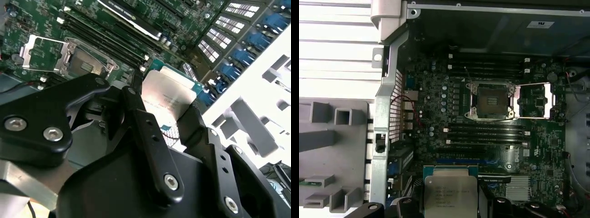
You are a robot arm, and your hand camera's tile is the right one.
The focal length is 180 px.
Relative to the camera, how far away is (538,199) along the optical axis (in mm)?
332

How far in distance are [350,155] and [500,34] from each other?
344 millimetres

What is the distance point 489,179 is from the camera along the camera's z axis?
263mm

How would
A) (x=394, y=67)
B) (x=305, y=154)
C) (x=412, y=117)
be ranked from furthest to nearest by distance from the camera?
(x=305, y=154)
(x=412, y=117)
(x=394, y=67)

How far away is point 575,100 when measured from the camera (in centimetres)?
35.7

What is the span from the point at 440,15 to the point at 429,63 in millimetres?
136

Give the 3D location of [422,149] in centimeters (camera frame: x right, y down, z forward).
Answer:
(-4.2, 7.2, 33.5)

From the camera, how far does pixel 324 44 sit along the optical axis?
365 mm

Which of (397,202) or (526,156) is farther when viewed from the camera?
(526,156)

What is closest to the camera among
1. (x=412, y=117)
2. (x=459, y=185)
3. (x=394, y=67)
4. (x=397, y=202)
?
(x=397, y=202)

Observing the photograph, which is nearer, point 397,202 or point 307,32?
point 397,202

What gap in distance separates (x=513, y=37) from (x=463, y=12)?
11.2cm

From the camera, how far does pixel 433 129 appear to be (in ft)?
1.076

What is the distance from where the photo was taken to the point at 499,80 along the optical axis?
34.1 centimetres

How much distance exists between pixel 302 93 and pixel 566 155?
0.523 metres

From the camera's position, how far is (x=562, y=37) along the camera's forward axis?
0.265 meters

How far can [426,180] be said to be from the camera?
0.139 meters

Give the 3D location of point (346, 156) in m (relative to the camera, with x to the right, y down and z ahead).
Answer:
(-0.192, 0.088, 0.347)

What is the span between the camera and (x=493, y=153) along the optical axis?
335 mm

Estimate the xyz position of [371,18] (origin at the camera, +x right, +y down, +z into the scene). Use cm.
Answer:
(-8.3, -10.5, 20.2)

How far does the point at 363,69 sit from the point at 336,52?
67mm

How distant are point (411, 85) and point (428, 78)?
0.035 meters

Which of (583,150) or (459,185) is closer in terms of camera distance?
(459,185)
